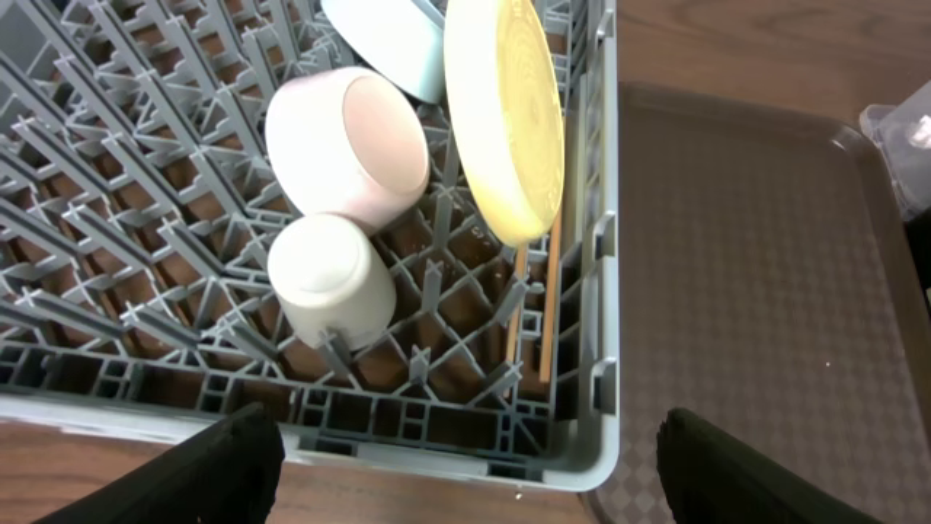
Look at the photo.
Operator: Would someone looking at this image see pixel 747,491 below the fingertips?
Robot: Yes.
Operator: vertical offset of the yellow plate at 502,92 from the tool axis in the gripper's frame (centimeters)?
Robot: Shift 4.2 cm up.
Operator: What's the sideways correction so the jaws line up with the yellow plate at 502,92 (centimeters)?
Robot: Estimate: 1.9 cm right.
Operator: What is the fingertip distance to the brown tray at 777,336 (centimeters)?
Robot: Around 39.5 cm to the brown tray at 777,336.
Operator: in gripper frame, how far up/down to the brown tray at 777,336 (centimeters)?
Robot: It's 15.7 cm down in the gripper's frame.
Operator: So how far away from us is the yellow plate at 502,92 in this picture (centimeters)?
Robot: Close to 26.1 cm.
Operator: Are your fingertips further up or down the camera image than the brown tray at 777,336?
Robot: The fingertips are further down in the camera image.
